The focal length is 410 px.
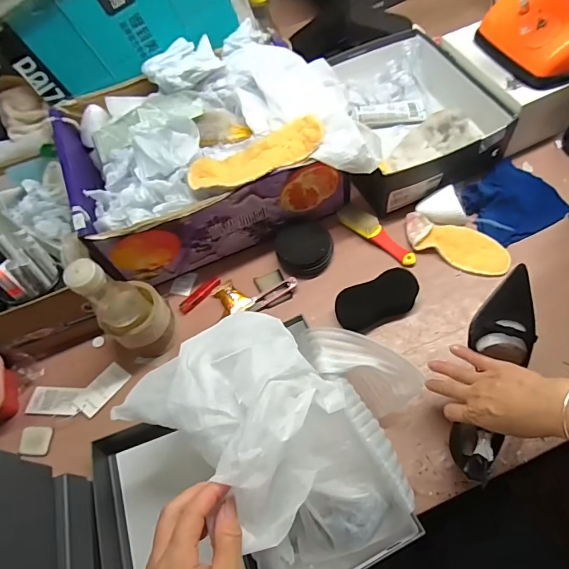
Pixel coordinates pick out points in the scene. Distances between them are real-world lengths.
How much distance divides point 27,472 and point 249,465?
0.287 meters

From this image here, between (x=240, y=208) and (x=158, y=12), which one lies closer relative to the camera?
(x=240, y=208)

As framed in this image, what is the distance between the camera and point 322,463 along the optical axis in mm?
473

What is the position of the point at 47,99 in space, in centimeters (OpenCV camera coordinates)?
(-37.5, -29.0, 75.6)

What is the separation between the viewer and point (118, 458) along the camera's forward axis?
0.577 m

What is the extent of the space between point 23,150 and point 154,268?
0.314 meters

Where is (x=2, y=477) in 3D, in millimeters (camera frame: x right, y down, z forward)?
(-271, 190, 415)

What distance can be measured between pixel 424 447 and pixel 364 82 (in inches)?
27.11

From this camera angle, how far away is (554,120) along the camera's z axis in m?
0.728

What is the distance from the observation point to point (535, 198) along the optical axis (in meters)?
0.680

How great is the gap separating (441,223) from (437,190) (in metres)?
0.061

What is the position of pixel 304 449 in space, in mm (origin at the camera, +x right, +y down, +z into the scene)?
(20, 157, 376)

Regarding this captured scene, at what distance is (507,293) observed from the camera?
1.494 ft

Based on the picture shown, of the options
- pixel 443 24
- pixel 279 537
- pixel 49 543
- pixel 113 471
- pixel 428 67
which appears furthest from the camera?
pixel 443 24

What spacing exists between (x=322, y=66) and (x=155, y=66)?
26.3cm

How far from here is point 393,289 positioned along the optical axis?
2.069 ft

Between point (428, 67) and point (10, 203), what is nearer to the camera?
point (10, 203)

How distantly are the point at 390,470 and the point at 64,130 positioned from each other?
0.717 metres

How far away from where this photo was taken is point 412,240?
2.225 feet

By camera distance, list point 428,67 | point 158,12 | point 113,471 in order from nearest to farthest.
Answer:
point 113,471, point 158,12, point 428,67

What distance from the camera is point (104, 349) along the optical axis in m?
0.688

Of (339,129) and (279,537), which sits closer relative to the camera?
(279,537)

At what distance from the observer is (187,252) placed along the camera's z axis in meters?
0.681
